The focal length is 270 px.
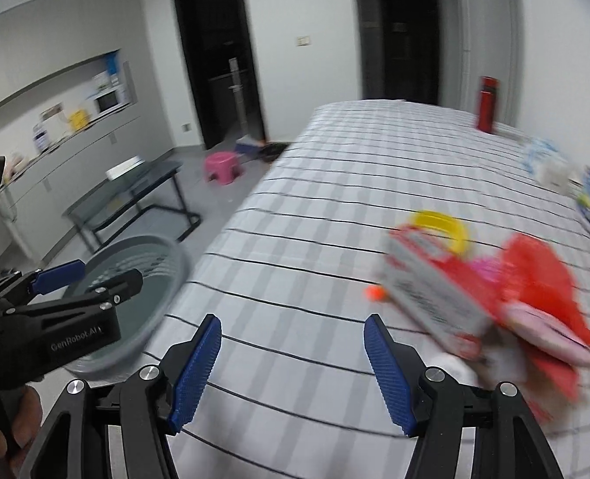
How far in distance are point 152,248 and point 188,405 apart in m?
0.404

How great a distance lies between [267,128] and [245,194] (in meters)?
0.936

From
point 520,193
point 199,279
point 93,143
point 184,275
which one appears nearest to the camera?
point 199,279

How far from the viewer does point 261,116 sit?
2390 millimetres

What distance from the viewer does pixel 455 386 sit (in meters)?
0.063

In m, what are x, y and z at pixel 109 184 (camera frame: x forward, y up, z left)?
(1.434, 0.381, 1.203)

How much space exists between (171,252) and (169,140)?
119.28 inches

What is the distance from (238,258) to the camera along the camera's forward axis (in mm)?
300

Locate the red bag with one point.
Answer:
(539, 283)

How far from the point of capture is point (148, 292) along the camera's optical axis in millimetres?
463

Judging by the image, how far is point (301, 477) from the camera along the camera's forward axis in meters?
0.127

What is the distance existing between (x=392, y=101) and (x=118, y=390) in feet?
3.641

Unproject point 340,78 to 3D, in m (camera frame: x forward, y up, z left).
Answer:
(1.932, 1.351, -0.376)

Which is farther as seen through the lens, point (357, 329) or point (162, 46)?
point (162, 46)

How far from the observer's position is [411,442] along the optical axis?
0.446 ft

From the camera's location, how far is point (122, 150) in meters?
2.203

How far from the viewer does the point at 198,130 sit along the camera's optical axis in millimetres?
2705

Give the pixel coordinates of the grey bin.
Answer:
(168, 266)

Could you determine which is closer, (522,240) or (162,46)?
(522,240)
